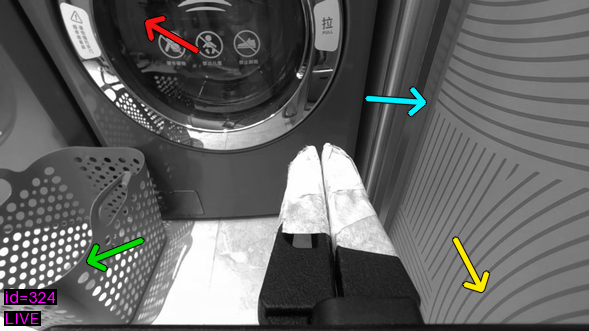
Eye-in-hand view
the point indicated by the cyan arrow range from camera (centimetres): 33.5
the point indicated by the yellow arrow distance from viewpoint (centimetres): 29.5
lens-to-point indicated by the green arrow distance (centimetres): 54.3
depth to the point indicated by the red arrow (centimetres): 55.9
